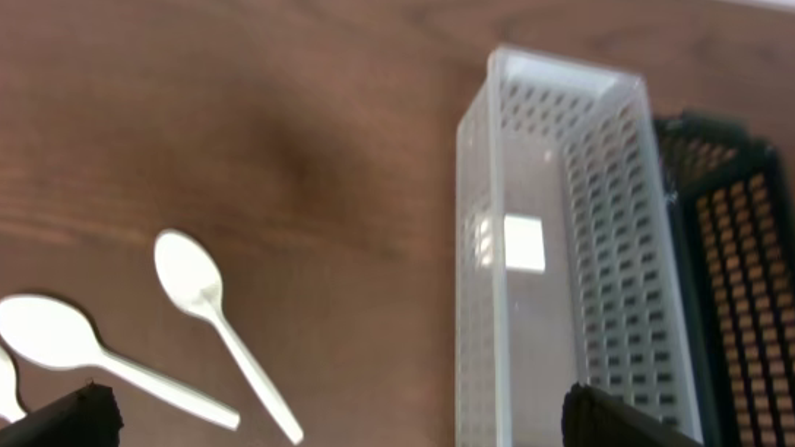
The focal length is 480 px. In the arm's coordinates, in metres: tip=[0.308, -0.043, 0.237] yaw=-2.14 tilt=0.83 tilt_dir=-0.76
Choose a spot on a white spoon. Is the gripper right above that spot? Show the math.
White spoon: at (187, 269)
Where the gripper would land: (260, 414)
Gap right in the image ≈ -0.058 m
Gap up in the image ≈ 0.097 m
Image right, in the arm's axes = (cos(yaw), sin(yaw)) = (cos(-2.14), sin(-2.14)) = (-0.539, -0.842)
Image up, in the arm's axes = (-sin(yaw), cos(yaw)) = (0.842, -0.539)
Move = gap right × image right + gap up × image up = -0.058 × (-0.539, -0.842) + 0.097 × (0.842, -0.539) = (0.113, -0.003) m
Goal = tip + move = (0.308, -0.043) + (0.113, -0.003) = (0.421, -0.046) m
Length of the move = √(0.113² + (-0.003)²) = 0.113 m
Lined up (within 0.02 m)? 0.113 ≥ 0.02, so no
